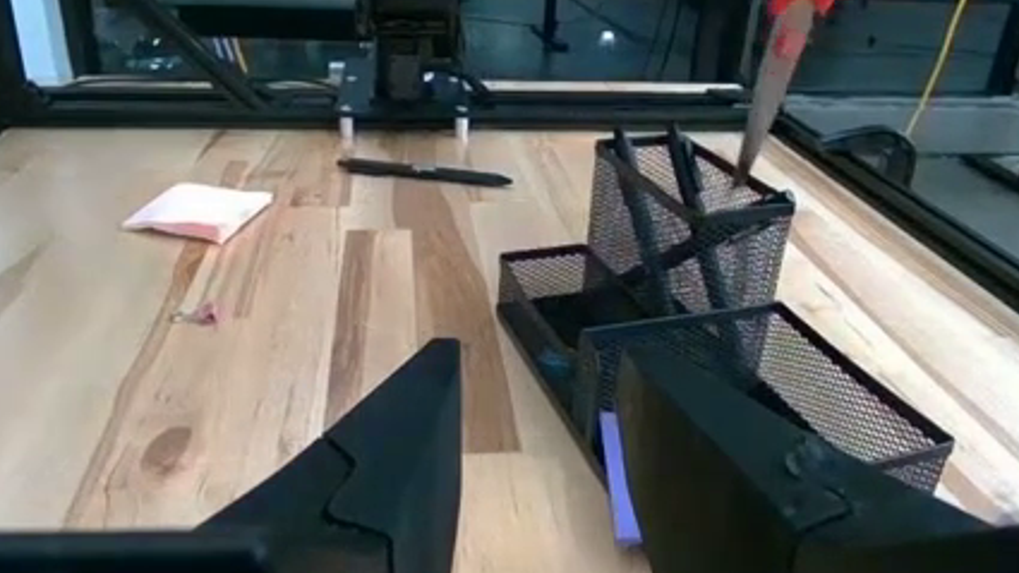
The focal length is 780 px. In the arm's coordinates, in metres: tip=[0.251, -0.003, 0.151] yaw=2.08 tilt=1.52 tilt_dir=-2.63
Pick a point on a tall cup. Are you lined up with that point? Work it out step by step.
Tall cup: at (689, 224)
Where the gripper would land, going straight down: below the image
Offset right in the image ≈ 0.088 m
Offset up in the image ≈ 0.235 m
Image right, in the arm's axes = (cos(yaw), sin(yaw)) = (cos(2.08), sin(2.08)) = (-0.487, 0.873)
Image up, in the arm's axes = (-sin(yaw), cos(yaw)) = (-0.873, -0.487)
Move = offset right · image right + offset up · image up = 0.088 · (-0.487, 0.873) + 0.235 · (-0.873, -0.487) = (-0.248, -0.038) m
Target = tip + move = (0.251, -0.003) + (-0.248, -0.038) = (0.003, -0.041) m
Distance to move = √((-0.248)² + (-0.038)²) = 0.251 m
Lined up (within 0.02 m)? 0.251 ≥ 0.02, so no
